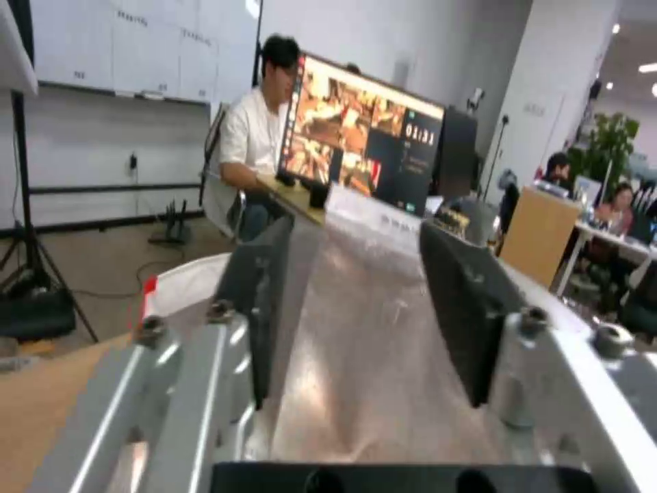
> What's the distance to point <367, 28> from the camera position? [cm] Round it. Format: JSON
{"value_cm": 361}
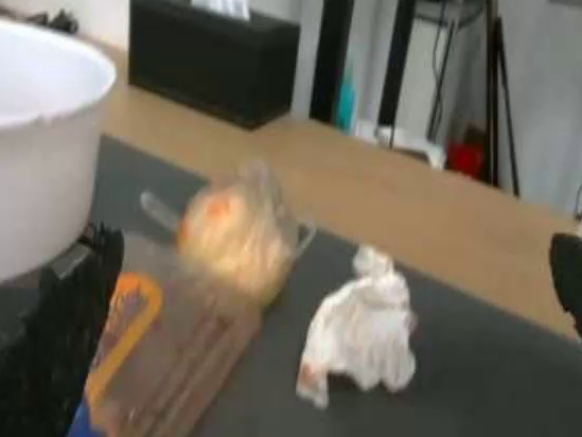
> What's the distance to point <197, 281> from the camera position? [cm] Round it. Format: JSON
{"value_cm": 35}
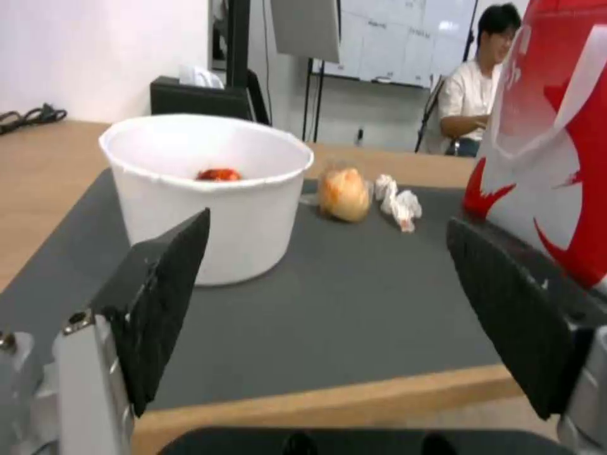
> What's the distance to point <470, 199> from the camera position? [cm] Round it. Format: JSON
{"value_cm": 60}
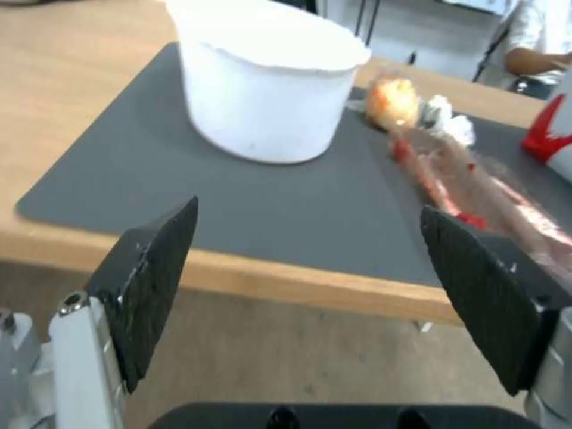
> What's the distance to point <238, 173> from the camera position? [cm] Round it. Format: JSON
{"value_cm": 31}
